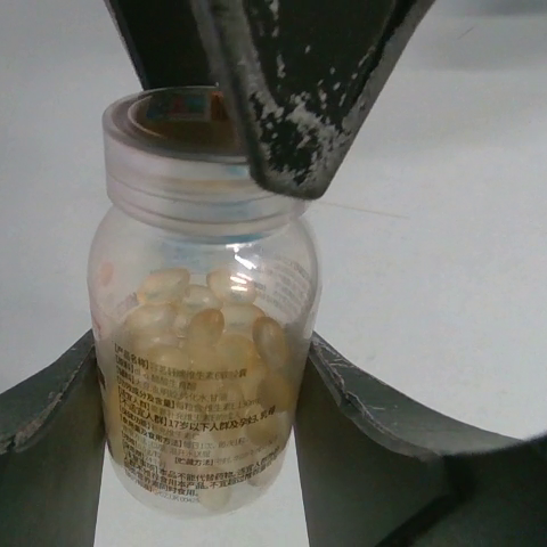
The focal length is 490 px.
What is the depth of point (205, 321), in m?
0.091
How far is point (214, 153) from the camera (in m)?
0.078
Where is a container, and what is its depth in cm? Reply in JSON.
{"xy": [204, 274], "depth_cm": 9.0}
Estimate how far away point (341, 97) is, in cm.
7.0
